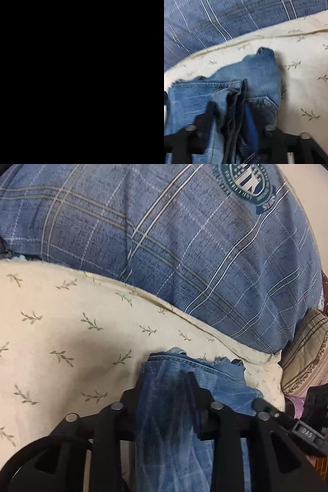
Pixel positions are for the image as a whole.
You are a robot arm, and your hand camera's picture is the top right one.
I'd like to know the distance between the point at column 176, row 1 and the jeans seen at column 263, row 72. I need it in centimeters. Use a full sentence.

The estimated distance from the jeans seen at column 263, row 72 to the point at column 176, row 1 is 28.5 cm.

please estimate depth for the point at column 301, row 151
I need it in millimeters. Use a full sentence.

The estimated depth of the point at column 301, row 151 from the camera is 63 mm.

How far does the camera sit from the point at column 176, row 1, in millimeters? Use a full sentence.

The z-distance from the camera to the point at column 176, row 1 is 221 mm.

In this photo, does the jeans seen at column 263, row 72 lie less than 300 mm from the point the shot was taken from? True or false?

true

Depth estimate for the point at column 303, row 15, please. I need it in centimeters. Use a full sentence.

The camera is separated from the point at column 303, row 15 by 19.3 cm.

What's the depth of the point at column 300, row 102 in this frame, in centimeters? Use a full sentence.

The depth of the point at column 300, row 102 is 14.8 cm.

